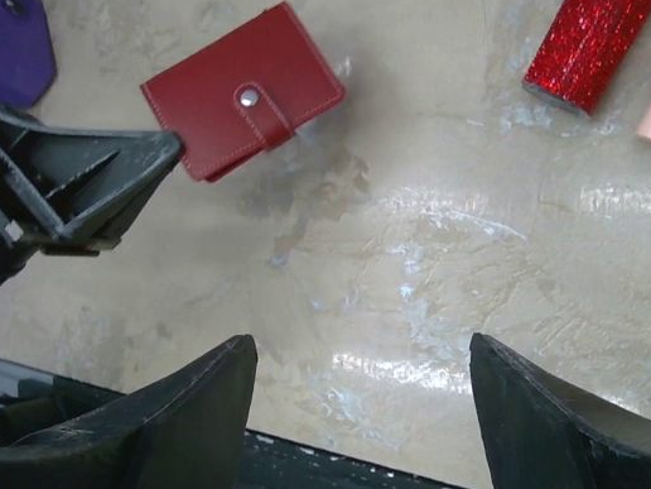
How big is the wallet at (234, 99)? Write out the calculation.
Physical span ≈ 9.5 cm
Edge pixels: (178, 133), (318, 51)
Span in the image = √((318 - 178)² + (133 - 51)²) = 162 px
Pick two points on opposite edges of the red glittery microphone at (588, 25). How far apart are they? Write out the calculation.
Physical span ≈ 3.8 cm
Edge pixels: (559, 9), (628, 48)
Span in the image = √((628 - 559)² + (48 - 9)²) = 79 px
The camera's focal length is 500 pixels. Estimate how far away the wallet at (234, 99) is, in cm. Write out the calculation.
Depth = focal length × physical span / span in the image = 500 × 9.5 / 162 = 29.3 cm
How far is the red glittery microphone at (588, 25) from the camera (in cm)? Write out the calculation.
Depth = focal length × physical span / span in the image = 500 × 3.8 / 79 = 24.1 cm
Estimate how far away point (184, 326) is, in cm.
44.8
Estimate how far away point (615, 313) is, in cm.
26.1
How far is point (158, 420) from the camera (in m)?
0.082
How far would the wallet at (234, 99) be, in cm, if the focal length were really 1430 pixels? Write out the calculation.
Depth = focal length × physical span / span in the image = 1430 × 9.5 / 162 = 83.9 cm
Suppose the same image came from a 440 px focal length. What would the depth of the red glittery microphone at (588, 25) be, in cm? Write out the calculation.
Depth = focal length × physical span / span in the image = 440 × 3.8 / 79 = 21.2 cm
